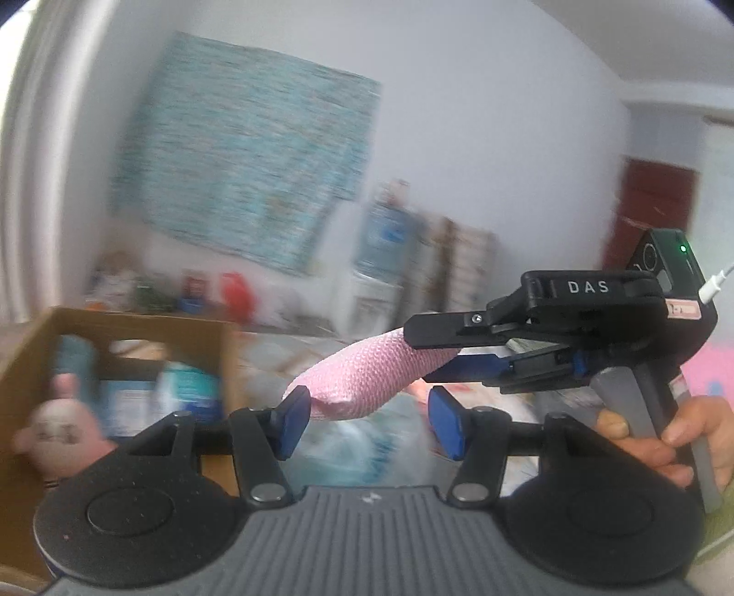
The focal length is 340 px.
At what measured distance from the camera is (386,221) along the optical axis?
5.583 feet

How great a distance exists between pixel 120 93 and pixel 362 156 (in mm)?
1354

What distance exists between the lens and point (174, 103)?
4.349ft

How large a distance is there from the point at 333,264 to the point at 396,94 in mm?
1051

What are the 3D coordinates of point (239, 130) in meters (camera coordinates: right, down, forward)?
(-0.665, -0.946, 1.503)

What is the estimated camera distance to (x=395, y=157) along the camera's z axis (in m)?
1.77

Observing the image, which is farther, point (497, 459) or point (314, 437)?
point (314, 437)

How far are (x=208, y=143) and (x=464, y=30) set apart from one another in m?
1.69

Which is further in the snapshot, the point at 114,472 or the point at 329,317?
the point at 329,317

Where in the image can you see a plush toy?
(60, 427)

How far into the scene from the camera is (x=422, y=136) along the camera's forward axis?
1764 mm

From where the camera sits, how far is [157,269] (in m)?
1.63

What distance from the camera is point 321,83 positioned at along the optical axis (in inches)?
59.88

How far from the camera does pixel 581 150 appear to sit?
2.05 m

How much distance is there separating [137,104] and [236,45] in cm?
60.9

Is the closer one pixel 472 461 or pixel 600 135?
pixel 472 461

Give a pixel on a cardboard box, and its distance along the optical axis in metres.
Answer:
[138,321], 0.398 metres

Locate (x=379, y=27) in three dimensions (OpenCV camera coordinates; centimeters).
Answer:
(5.8, -162.7, 145.3)

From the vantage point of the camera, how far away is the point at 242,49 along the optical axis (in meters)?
1.32
